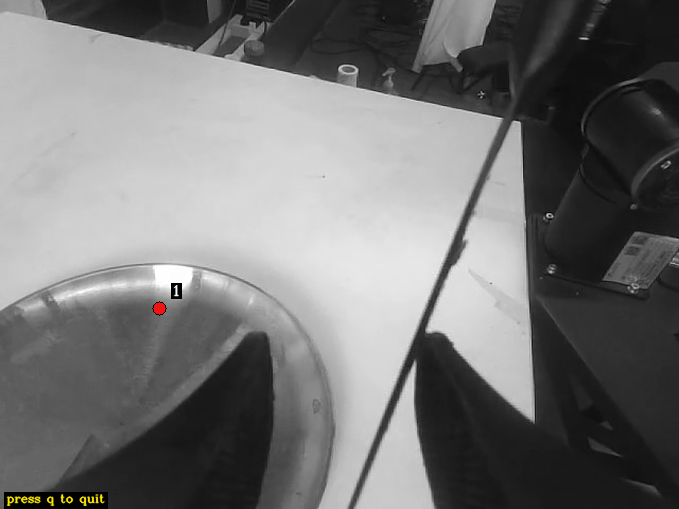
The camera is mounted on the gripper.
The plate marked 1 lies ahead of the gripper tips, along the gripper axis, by 26 centimeters.
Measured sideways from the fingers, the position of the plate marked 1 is 14 centimeters left.
